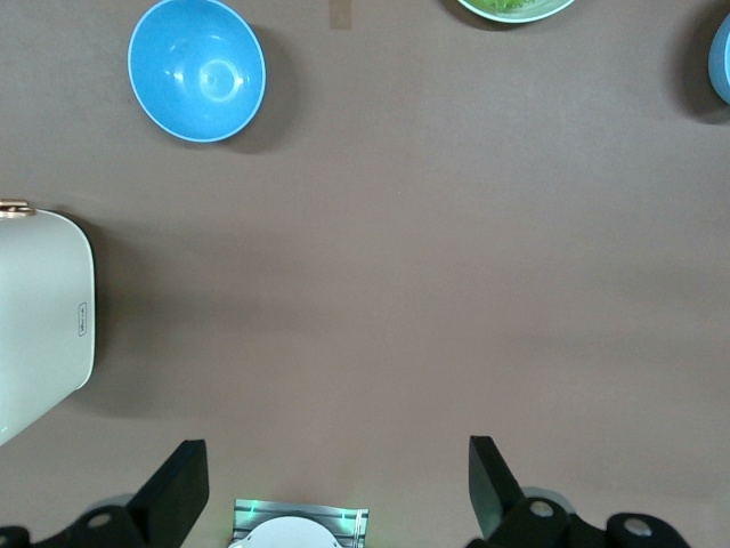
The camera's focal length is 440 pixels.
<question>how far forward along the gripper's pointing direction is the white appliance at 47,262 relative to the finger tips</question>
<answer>29.2 centimeters</answer>
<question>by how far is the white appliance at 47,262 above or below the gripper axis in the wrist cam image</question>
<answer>5.4 centimeters up</answer>
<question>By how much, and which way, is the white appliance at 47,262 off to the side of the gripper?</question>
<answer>32.1 centimeters left</answer>
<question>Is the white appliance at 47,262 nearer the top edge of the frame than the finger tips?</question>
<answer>yes</answer>
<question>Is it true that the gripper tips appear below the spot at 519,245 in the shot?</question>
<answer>yes</answer>
